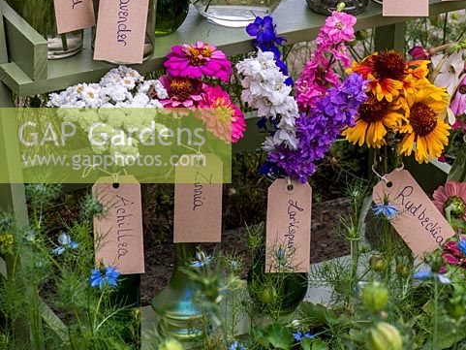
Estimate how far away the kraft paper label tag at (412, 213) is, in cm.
316.4
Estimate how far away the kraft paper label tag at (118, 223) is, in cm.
304.8
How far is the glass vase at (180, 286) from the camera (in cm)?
311.0
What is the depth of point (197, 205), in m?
3.096
